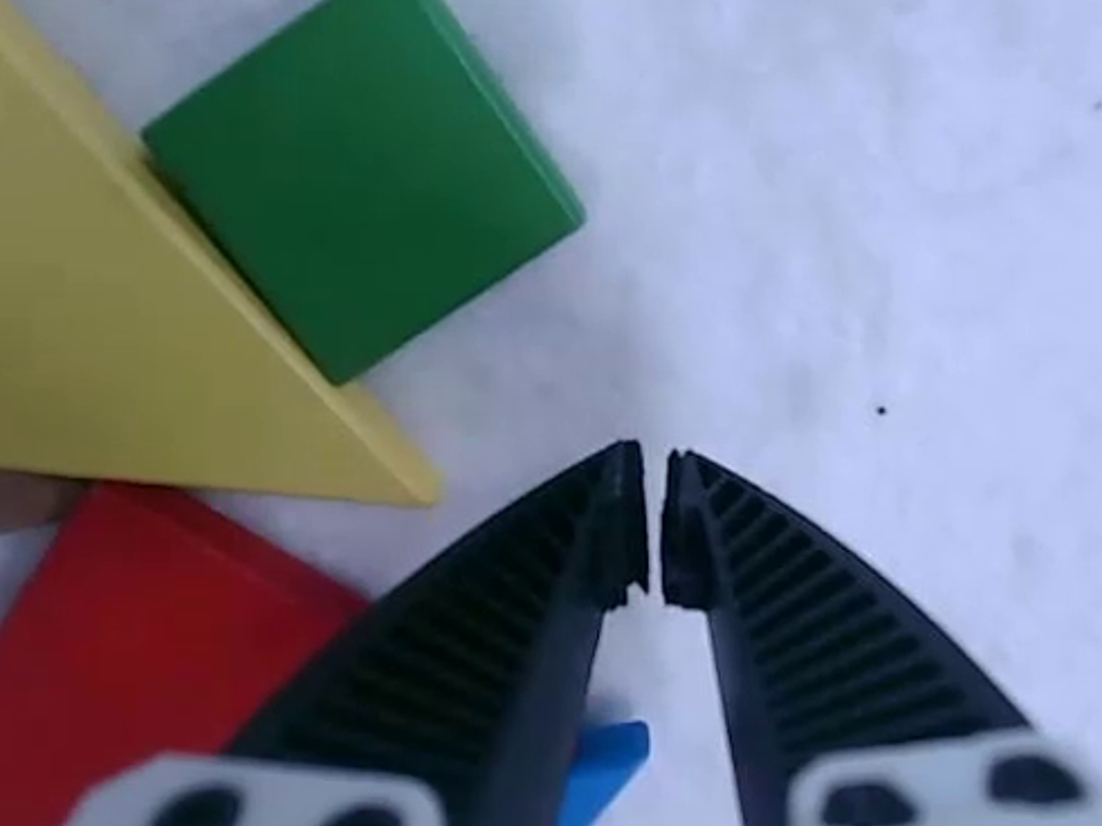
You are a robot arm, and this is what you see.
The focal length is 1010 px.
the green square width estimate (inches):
1.4
